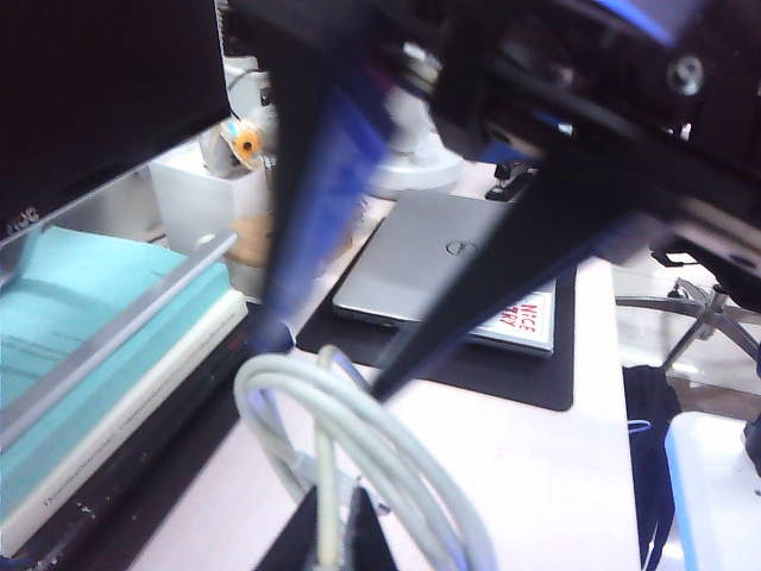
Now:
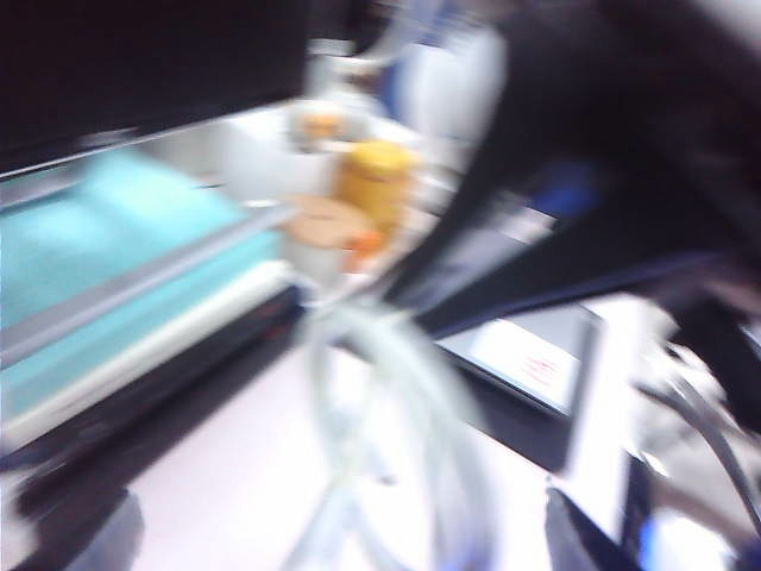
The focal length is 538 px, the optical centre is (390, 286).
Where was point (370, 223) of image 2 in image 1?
hidden
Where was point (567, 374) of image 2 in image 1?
[548, 312]
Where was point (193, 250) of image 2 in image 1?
[143, 304]
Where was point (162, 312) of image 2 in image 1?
[128, 372]
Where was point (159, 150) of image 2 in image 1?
[95, 217]
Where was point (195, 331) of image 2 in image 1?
[169, 380]
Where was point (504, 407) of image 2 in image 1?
[495, 362]
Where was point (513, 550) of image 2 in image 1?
[534, 494]
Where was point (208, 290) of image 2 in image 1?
[170, 338]
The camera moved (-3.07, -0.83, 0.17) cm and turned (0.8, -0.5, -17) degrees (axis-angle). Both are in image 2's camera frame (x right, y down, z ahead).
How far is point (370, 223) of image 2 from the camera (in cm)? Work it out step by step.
Same point in image 1: hidden, so can't triangulate
Depth by eye ≈ 63.3 cm
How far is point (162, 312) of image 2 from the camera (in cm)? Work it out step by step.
Same point in image 1: (128, 372)
Lens distortion: small
With the camera's turn undone = (128, 372) rotated by (-0.8, 0.5, 17) degrees = (119, 300)
Shift in x = 119 - 162 = -43 px
Pixels from centre = 119 - 390 = -271 px
Depth = (focal length * move right - pixels from centre * move ahead) / shift = (538 * (-3.07) - (-271) * 0.17) / (-43) = (-1651.66 - (-46.07)) / (-43) = -1605.59 / (-43) = 37.3 cm
